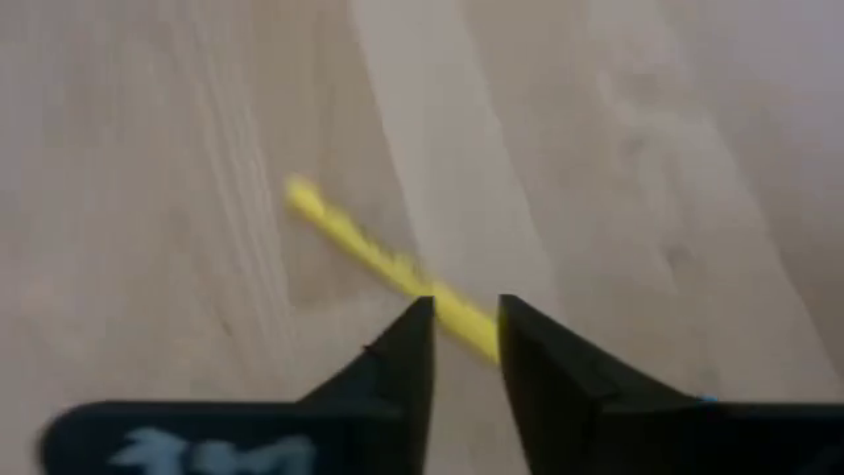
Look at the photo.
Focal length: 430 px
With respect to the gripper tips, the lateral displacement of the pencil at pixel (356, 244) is four centimetres left.
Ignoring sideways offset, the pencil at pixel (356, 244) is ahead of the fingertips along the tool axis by five centimetres.
